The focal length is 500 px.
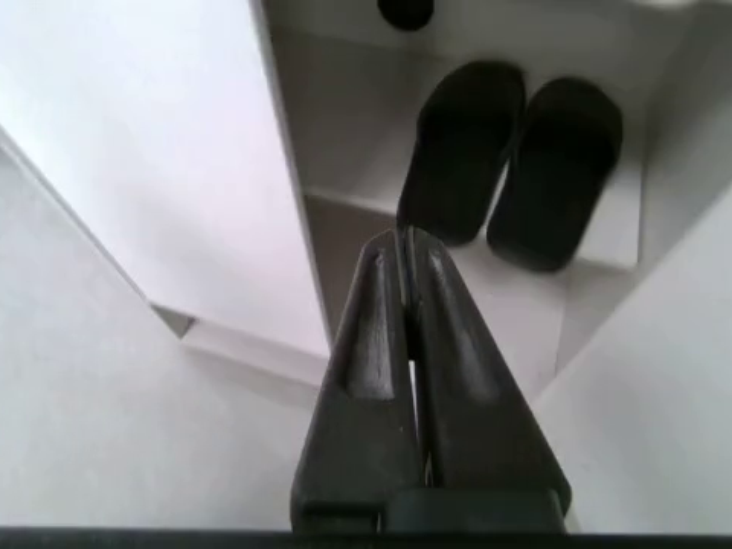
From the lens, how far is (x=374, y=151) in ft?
1.52

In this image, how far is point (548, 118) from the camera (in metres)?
0.41

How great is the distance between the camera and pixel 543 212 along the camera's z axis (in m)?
0.40

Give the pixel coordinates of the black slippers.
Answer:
(516, 153)

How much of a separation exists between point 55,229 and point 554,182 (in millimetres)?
858

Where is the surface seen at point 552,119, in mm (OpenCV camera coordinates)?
(155, -129, 412)

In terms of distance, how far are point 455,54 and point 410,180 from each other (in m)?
0.14

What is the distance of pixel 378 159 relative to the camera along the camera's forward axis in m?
0.46

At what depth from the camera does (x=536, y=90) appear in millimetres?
469

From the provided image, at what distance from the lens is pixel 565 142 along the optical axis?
407mm

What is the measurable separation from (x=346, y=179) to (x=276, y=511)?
0.47 m

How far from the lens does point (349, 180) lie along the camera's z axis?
45.0 cm

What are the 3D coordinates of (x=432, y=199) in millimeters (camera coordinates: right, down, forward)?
(56, -64, 425)

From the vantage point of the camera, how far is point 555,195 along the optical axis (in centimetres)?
40.1
